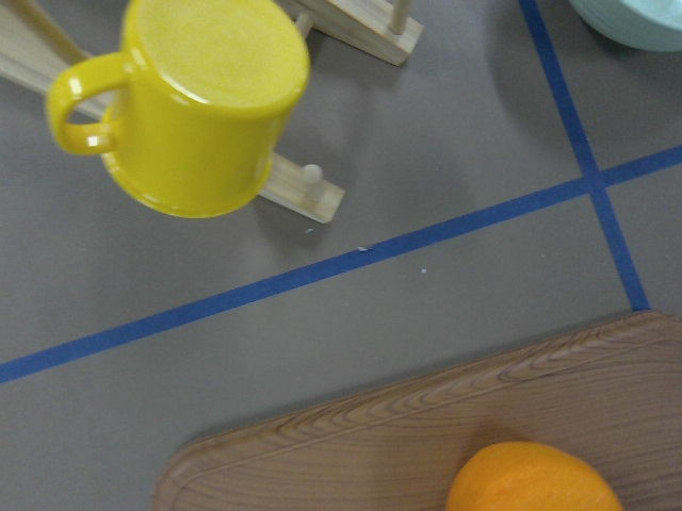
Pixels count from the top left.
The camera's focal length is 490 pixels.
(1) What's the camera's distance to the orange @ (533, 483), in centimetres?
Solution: 20.3 centimetres
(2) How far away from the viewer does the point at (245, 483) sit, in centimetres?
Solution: 24.7 centimetres
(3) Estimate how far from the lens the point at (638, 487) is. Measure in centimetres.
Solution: 25.0 centimetres
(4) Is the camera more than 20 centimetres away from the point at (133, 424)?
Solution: yes
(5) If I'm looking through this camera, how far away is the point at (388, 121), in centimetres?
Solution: 28.3 centimetres
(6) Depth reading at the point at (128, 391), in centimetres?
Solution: 26.4 centimetres
